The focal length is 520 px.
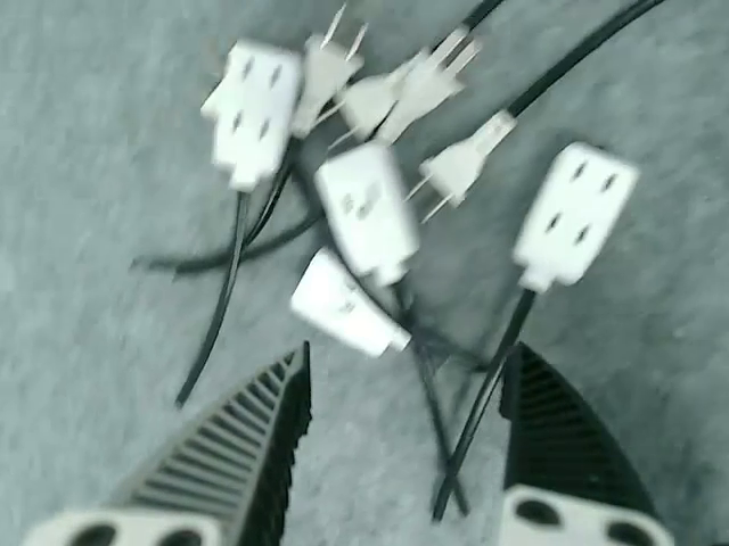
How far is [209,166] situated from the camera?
243 mm

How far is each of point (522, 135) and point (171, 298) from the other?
0.186 metres

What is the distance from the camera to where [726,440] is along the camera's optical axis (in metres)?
0.223

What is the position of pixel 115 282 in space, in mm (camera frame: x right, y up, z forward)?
(-124, -8, 272)

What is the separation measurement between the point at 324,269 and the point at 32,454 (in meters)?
0.230

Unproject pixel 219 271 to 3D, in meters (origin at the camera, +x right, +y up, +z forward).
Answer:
(-0.067, -0.002, 0.257)

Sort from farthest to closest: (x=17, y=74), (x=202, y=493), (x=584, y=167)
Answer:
(x=17, y=74) > (x=584, y=167) > (x=202, y=493)

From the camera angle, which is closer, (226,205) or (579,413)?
(579,413)

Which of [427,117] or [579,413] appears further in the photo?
[427,117]

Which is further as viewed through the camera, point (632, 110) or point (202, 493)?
point (632, 110)

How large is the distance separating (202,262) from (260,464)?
184mm

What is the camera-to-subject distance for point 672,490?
0.236m

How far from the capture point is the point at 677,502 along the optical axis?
23.7 cm

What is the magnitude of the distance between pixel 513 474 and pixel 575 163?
144 mm

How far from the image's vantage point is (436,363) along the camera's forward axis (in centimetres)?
24.2

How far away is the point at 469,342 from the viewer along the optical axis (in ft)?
0.776

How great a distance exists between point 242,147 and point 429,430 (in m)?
0.159

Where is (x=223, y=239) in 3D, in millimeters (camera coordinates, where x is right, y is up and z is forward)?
(-63, 14, 252)

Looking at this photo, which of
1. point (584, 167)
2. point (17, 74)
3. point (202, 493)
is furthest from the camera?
point (17, 74)

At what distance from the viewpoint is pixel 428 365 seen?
243mm

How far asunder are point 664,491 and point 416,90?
213 mm

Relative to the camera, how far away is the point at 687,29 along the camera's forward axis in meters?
0.192

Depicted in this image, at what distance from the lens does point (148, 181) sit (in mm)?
251
